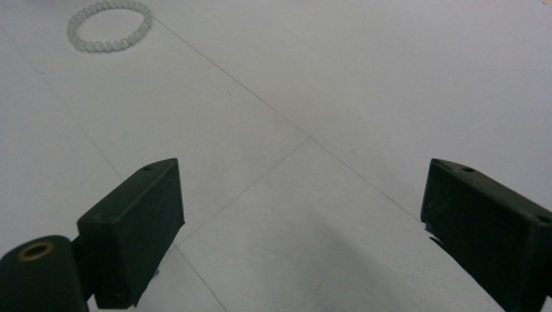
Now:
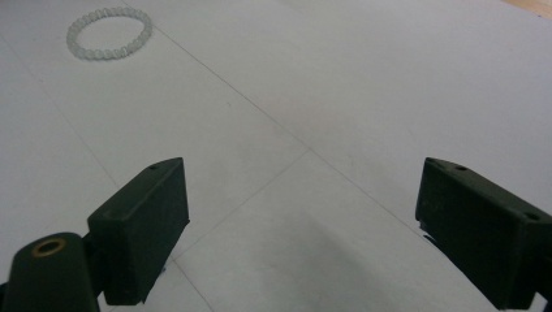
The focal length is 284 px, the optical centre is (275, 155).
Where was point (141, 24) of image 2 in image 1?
[141, 16]
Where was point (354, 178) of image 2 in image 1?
[355, 166]
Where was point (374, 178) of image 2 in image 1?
[374, 166]
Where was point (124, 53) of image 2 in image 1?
[124, 45]
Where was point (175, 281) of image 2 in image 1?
[177, 267]
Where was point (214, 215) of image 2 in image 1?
[215, 202]
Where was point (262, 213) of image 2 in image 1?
[262, 201]
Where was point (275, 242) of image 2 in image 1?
[275, 229]
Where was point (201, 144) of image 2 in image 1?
[201, 134]
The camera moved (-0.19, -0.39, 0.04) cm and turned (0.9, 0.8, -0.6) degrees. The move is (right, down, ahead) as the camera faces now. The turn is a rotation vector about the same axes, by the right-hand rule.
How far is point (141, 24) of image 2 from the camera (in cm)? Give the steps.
Same point in image 1: (141, 16)
Lens distortion: small
Corrected for the turn = (141, 16) rotated by (-0.9, -0.8, 0.6) degrees = (139, 19)
Shift in y = 19 - 24 = -5 px, too small to triangulate
Depth ~ 22.8 cm
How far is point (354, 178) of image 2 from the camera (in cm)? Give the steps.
Same point in image 1: (355, 166)
Lens distortion: small
Corrected for the turn = (355, 166) rotated by (-0.9, -0.8, 0.6) degrees = (351, 171)
Shift in y = 171 - 178 = -7 px, too small to triangulate
Depth ~ 15.9 cm
